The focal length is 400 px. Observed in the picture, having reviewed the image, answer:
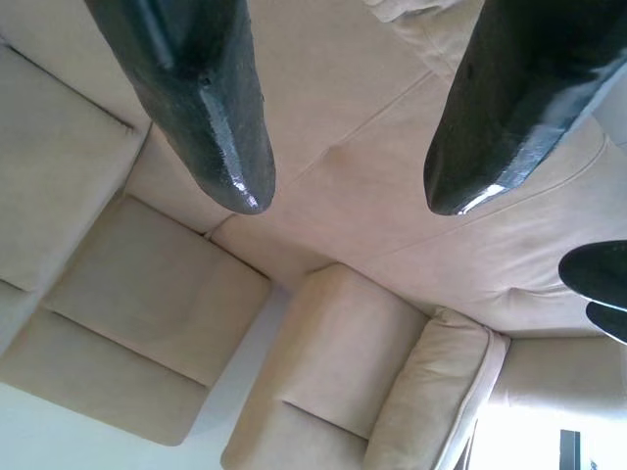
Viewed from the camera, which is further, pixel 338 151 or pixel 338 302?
pixel 338 302

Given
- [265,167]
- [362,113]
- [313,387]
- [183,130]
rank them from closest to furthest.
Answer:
[183,130], [265,167], [362,113], [313,387]

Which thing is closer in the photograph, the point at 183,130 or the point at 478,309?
the point at 183,130

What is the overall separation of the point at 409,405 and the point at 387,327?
19.2 cm

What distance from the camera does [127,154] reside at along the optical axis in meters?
0.954

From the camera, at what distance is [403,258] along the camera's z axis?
912 millimetres

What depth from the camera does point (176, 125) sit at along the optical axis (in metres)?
0.062

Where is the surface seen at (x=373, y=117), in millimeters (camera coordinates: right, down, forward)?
(91, -170, 602)

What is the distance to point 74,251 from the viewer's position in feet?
3.349

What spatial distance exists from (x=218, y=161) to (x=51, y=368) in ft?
3.749

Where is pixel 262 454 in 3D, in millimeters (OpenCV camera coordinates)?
(-111, 483, 850)

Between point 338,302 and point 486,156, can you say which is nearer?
point 486,156

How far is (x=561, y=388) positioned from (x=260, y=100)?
3.575 ft

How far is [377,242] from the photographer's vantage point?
2.948 ft

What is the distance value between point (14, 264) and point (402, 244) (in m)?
0.852

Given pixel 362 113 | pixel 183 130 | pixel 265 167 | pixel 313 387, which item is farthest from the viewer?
pixel 313 387

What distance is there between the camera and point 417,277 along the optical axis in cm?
93.2

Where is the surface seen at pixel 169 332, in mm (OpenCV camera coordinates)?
(-384, 273, 1059)

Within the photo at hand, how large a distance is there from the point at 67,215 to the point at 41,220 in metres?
0.053

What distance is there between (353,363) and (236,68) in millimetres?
911

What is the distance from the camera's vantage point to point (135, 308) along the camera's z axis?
3.401 feet

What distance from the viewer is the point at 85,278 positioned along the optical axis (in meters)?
1.021

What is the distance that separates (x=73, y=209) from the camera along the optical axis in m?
0.951
